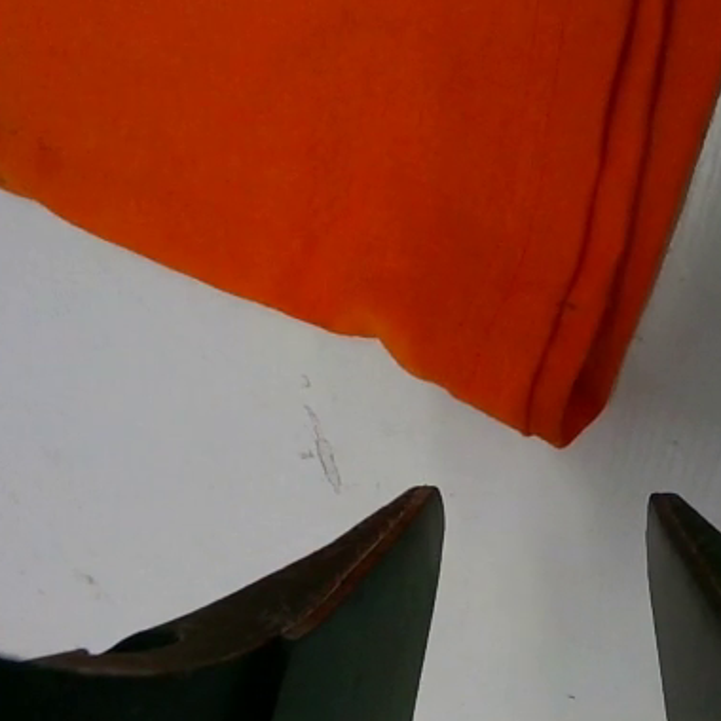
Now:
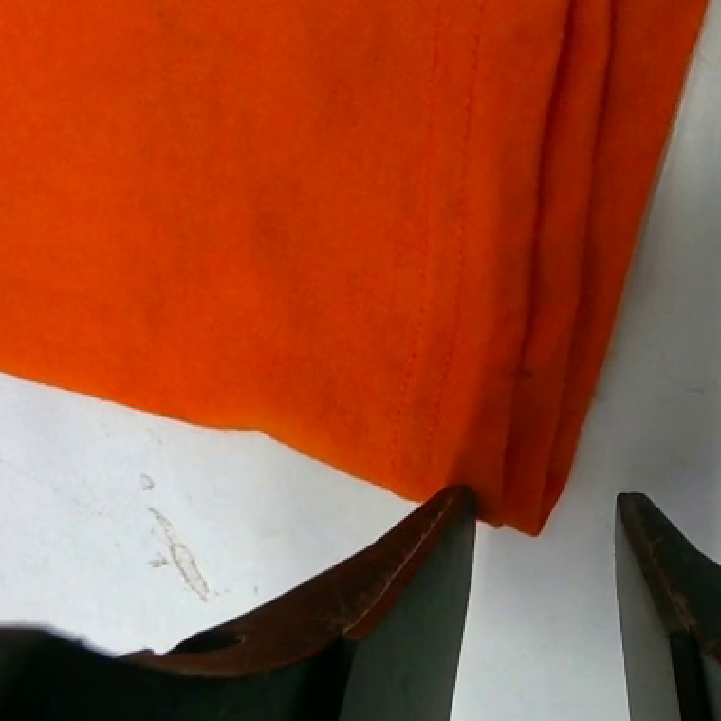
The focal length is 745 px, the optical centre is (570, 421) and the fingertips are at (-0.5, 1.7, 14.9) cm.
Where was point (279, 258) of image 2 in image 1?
[405, 198]
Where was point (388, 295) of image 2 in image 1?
[484, 230]
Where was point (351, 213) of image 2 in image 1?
[460, 163]
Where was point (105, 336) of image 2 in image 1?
[274, 255]
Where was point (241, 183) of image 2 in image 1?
[382, 135]
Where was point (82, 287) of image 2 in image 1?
[261, 216]
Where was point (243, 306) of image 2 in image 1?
[377, 236]
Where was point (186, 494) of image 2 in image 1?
[333, 393]
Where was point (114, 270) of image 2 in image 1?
[285, 201]
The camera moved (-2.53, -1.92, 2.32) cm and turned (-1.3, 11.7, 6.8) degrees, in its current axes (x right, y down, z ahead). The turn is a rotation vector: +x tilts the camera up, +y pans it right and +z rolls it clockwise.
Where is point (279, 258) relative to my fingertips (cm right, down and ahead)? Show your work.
Same point in image 1: (405, 198)
Lens distortion: small
Corrected for the turn = (405, 198) rotated by (1.3, -11.7, -6.8) degrees = (204, 194)
Parallax in x = 204 - 279 = -75 px
Pixels from centre = 204 - 570 = -366 px
Depth = (focal length × move right - pixels from centre × move ahead) / parallax = (745 × (-2.53) - (-366) × 2.32) / (-75) = (-1884.85 - (-849.12)) / (-75) = -1035.73 / (-75) = 13.8 cm
Right of the camera = (x - centre x) × depth / focal length = (279 - 570) × 13.8 / 745 = -5.4 cm
Down from the camera = (y - centre y) × depth / focal length = (258 - 421) × 13.8 / 745 = -3.0 cm
Offset = (right, down, depth) - fingertips = (-5.4, -3.0, 13.8) - (-0.5, 1.7, 14.9) = (-4.9, -4.7, -1.1) cm
Between the fingers? no
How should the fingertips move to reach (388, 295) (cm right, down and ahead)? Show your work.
Same point in image 1: (484, 230)
Lens distortion: small
Corrected for the turn = (484, 230) rotated by (1.3, -11.7, -6.8) degrees = (298, 223)
Parallax in x = 298 - 388 = -90 px
Pixels from centre = 298 - 570 = -272 px
Depth = (focal length × move right - pixels from centre × move ahead) / parallax = (745 × (-2.53) - (-272) × 2.32) / (-90) = (-1884.85 - (-631.04)) / (-90) = -1253.81 / (-90) = 13.9 cm
Right of the camera = (x - centre x) × depth / focal length = (388 - 570) × 13.9 / 745 = -3.4 cm
Down from the camera = (y - centre y) × depth / focal length = (295 - 421) × 13.9 / 745 = -2.4 cm
Offset = (right, down, depth) - fingertips = (-3.4, -2.4, 13.9) - (-0.5, 1.7, 14.9) = (-2.9, -4.1, -1.0) cm
Between the fingers? no
